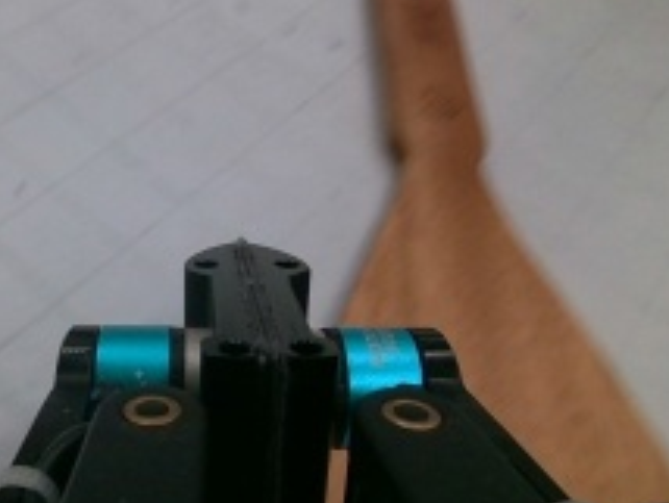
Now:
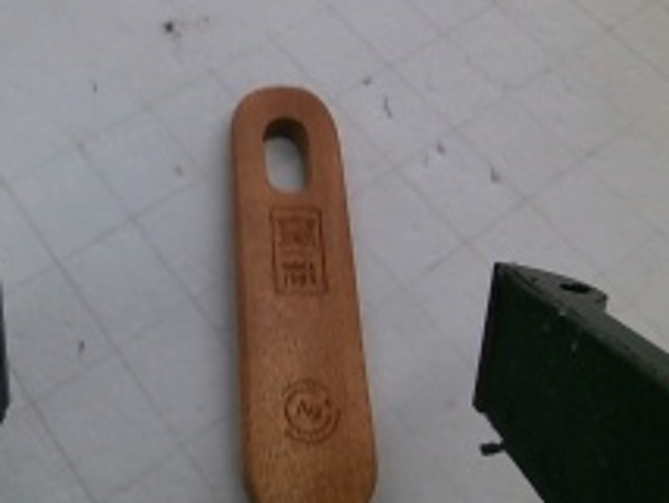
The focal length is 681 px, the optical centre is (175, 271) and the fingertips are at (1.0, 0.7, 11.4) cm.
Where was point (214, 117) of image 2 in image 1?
[102, 20]
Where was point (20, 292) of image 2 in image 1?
out of view
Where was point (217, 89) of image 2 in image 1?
[101, 2]
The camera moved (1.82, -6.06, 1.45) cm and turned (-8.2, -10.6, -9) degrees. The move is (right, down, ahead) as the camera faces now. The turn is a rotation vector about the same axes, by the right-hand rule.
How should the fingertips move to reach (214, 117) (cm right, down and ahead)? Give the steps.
Match in image 1: (102, 20)
Lens distortion: small
Without the rotation = (102, 20) rotated by (8.2, 10.6, 9) degrees = (279, -97)
Shift in y = -97 - 117 = -214 px
Pixels from centre = -97 - 271 = -368 px
Depth = (focal length * move down - pixels from centre * move ahead) / shift = (681 * (-6.06) - (-368) * 1.45) / (-214) = (-4126.86 - (-533.6)) / (-214) = -3593.26 / (-214) = 16.8 cm
Right of the camera = (x - centre x) * depth / focal length = (214 - 175) * 16.8 / 681 = 1.0 cm
Down from the camera = (y - centre y) * depth / focal length = (117 - 271) * 16.8 / 681 = -3.8 cm
Offset = (right, down, depth) - fingertips = (1.0, -3.8, 16.8) - (1.0, 0.7, 11.4) = (0.0, -4.5, 5.4) cm
Between the fingers? no
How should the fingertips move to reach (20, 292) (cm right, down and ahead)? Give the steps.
Match in image 1: out of view, so can't triangulate
Depth by eye ~ 14.6 cm
Right of the camera = (x - centre x) * depth / focal length = (20 - 175) * 14.6 / 681 = -3.3 cm
Down from the camera = (y - centre y) * depth / focal length = (292 - 271) * 14.6 / 681 = 0.5 cm
Offset = (right, down, depth) - fingertips = (-3.3, 0.5, 14.6) - (1.0, 0.7, 11.4) = (-4.3, -0.2, 3.2) cm
Between the fingers? no
